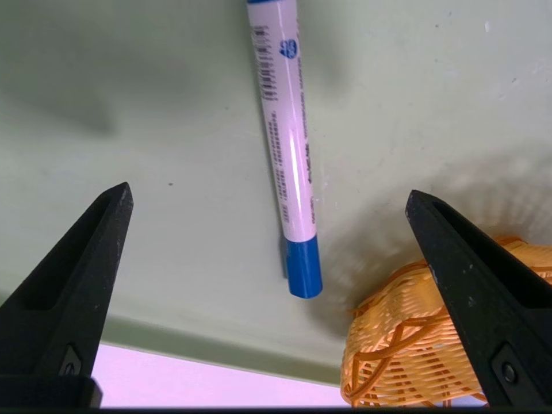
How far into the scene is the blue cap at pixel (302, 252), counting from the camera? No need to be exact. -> 18cm
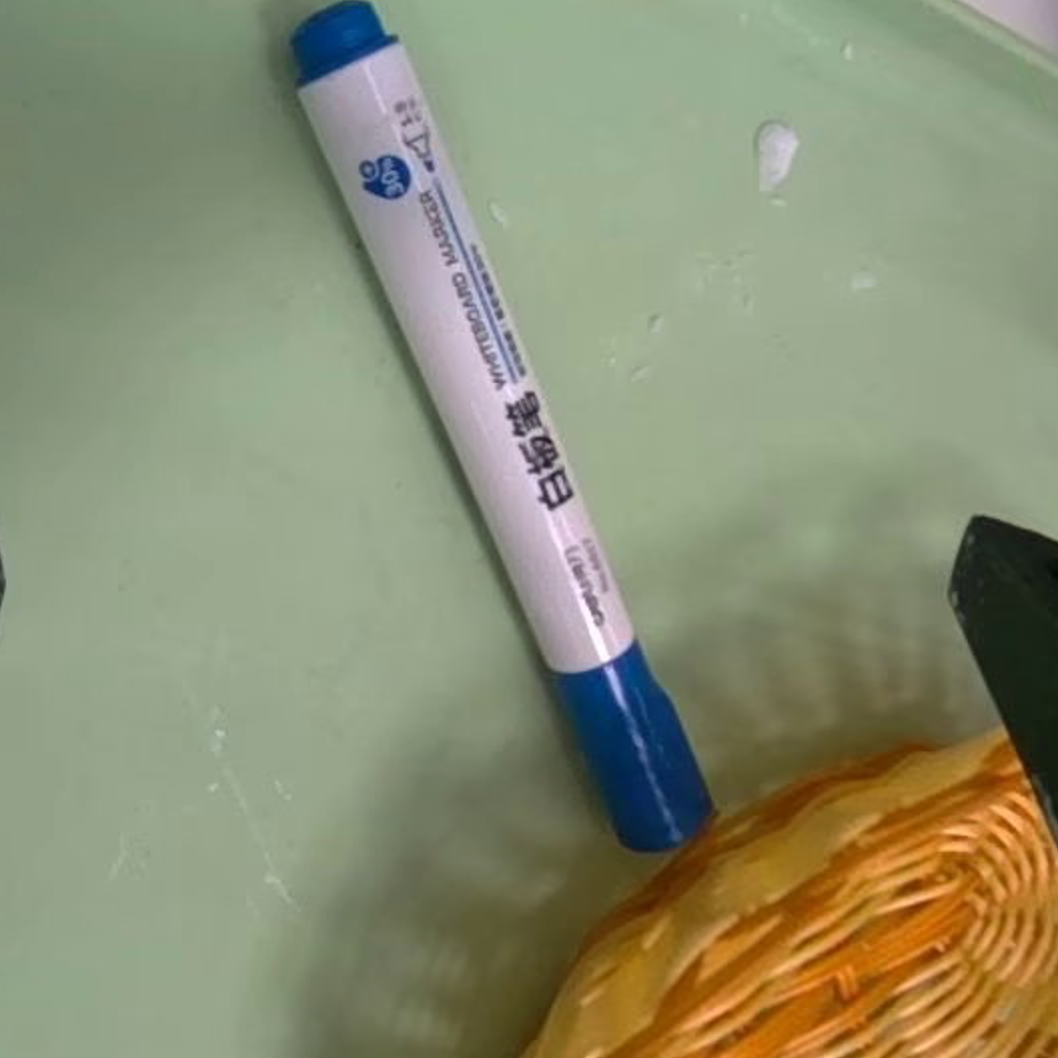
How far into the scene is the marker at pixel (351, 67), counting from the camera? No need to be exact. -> 18cm
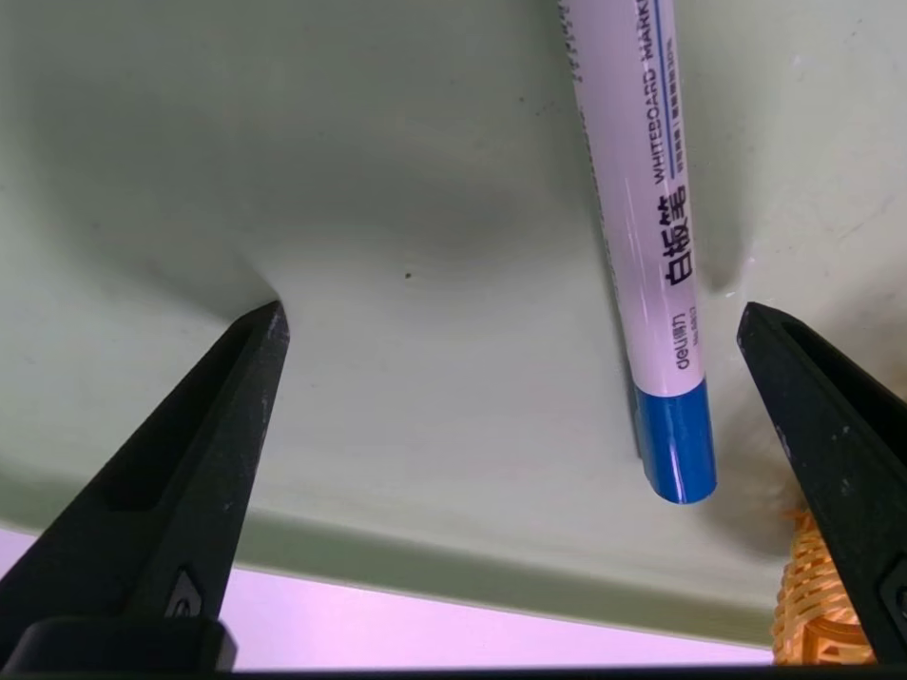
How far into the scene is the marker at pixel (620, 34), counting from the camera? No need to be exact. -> 9cm
